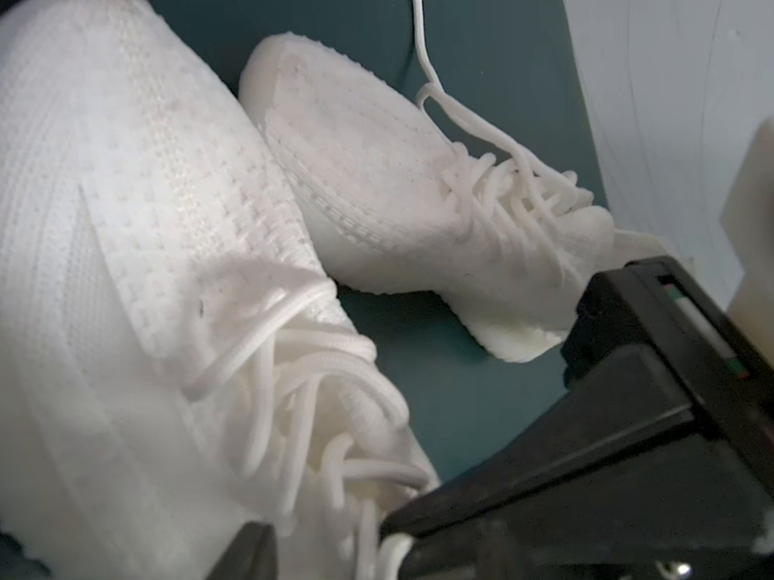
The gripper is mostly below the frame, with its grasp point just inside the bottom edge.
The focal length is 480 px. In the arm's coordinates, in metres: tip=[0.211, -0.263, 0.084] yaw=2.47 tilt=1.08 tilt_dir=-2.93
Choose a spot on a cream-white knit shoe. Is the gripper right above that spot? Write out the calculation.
Cream-white knit shoe: at (109, 235)
Where the gripper would land: (298, 538)
Error right in the picture ~ -0.041 m
Error up in the picture ~ 0.062 m
Picture right, in the arm's axes = (cos(yaw), sin(yaw)) = (cos(2.47), sin(2.47)) = (-0.783, 0.622)
Picture up, in the arm's axes = (-sin(yaw), cos(yaw)) = (-0.622, -0.783)
Move = error right * picture right + error up * picture up = -0.041 * (-0.783, 0.622) + 0.062 * (-0.622, -0.783) = (-0.006, -0.074) m
Target = tip + move = (0.211, -0.263) + (-0.006, -0.074) = (0.205, -0.337) m
Distance to move = sqrt((-0.006)**2 + (-0.074)**2) = 0.074 m
Lined up (within 0.02 m)? 0.074 >= 0.02, so no
